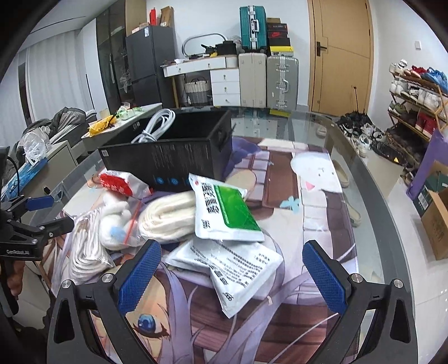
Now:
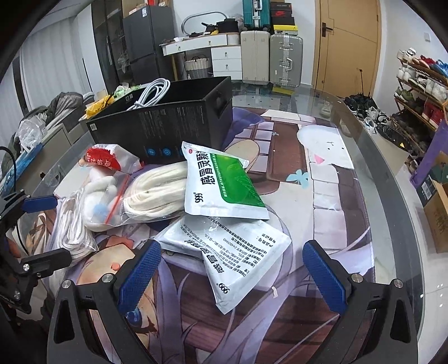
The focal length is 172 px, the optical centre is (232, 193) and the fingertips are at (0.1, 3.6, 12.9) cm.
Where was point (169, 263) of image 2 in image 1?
[180, 278]
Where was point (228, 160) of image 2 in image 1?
[229, 191]
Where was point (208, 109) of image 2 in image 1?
[212, 146]
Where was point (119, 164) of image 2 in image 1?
[131, 191]
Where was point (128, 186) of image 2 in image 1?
[141, 211]
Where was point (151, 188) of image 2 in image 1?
[163, 215]
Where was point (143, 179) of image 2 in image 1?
[155, 206]
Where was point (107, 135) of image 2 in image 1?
[118, 162]
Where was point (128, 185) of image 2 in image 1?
[140, 210]
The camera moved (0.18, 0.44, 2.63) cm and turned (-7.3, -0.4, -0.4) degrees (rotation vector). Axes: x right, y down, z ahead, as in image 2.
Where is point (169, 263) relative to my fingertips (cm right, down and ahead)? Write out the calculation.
In image 1: (180, 278)
Lens distortion: large, but it mostly cancels out here
Corrected for the turn = (180, 278) rotated by (7.3, 0.4, 0.4) degrees = (183, 252)
Parallax in x = 183 - 169 = 14 px
Pixels from centre = 183 - 232 = -49 px
Depth = (focal length · move right - pixels from centre · move ahead) / parallax = (172 · 0.18 - (-49) · 2.63) / 14 = (30.96 - (-128.87)) / 14 = 159.83 / 14 = 11.4 cm
Right of the camera ≈ -4.7 cm
Down from the camera ≈ 5.2 cm
Offset = (right, down, depth) - fingertips = (-4.7, 5.2, 11.4) - (0.1, 3.6, 12.9) = (-4.8, 1.6, -1.5) cm
Is that point where the fingertips would close? maybe
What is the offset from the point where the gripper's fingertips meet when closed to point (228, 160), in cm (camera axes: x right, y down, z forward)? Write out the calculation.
In image 1: (229, 191)
Lens distortion: small
Corrected for the turn = (229, 191) rotated by (7.3, 0.4, 0.4) degrees = (230, 169)
Parallax in y = 169 - 160 = 9 px, too small to triangulate
Estimated depth ≈ 15.1 cm
Right of the camera = (x - centre x) · depth / focal length = (228 - 232) · 15.1 / 172 = -0.4 cm
Down from the camera = (y - centre y) · depth / focal length = (160 - 193) · 15.1 / 172 = -2.9 cm
Offset = (right, down, depth) - fingertips = (-0.4, -2.9, 15.1) - (0.1, 3.6, 12.9) = (-0.5, -6.5, 2.2) cm
Is that point where the fingertips would close? no
